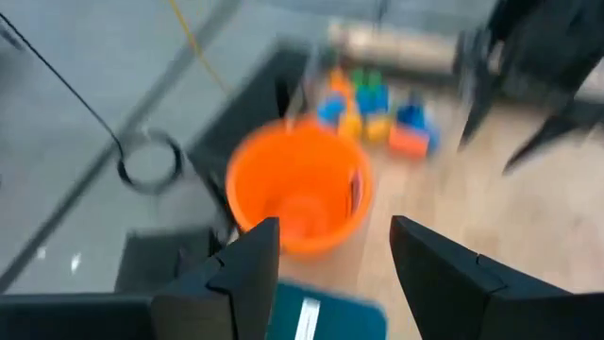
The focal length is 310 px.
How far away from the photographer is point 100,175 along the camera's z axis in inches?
56.95

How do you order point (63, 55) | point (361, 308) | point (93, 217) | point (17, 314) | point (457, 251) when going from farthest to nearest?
point (63, 55) → point (93, 217) → point (361, 308) → point (457, 251) → point (17, 314)

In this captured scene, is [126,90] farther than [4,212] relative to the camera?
Yes

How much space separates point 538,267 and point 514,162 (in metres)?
0.190

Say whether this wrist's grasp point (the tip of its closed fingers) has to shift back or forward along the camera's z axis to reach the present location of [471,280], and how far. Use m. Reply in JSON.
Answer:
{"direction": "back", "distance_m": 0.048}

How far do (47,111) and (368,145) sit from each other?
75.43 inches

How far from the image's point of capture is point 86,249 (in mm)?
1265

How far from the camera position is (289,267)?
0.416 meters

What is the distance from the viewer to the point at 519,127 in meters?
0.535

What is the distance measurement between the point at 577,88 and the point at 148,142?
64.53 inches

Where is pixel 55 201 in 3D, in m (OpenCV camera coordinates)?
(-1.138, 0.131, 1.380)

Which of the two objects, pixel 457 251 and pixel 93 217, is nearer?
pixel 457 251

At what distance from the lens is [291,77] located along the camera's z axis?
0.584 meters

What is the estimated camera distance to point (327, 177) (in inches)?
17.15

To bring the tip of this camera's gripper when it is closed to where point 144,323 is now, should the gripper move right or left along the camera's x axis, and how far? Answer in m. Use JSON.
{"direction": "left", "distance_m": 0.029}

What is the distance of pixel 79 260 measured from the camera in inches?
48.91

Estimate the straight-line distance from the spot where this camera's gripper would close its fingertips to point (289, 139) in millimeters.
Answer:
300

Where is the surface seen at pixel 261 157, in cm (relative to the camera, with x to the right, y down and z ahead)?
(-5.5, -2.0, 39.5)

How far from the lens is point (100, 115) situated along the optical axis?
1635 millimetres

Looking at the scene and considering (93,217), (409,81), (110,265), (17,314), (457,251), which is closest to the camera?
(17,314)

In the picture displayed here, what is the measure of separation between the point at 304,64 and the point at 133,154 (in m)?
1.247

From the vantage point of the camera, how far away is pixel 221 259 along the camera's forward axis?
7.2 cm

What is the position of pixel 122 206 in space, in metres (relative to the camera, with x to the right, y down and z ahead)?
(-0.820, 0.150, 1.365)

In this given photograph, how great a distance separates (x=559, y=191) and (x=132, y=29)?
238.2 cm

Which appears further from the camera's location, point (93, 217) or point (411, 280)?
point (93, 217)

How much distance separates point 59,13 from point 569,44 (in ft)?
9.353

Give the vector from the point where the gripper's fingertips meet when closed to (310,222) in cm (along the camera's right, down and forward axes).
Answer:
(-0.2, 5.2, 33.1)
